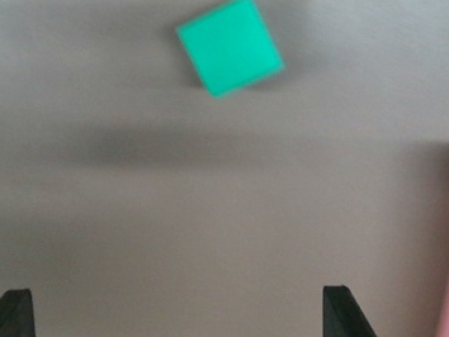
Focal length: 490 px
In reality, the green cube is 50 mm wide.
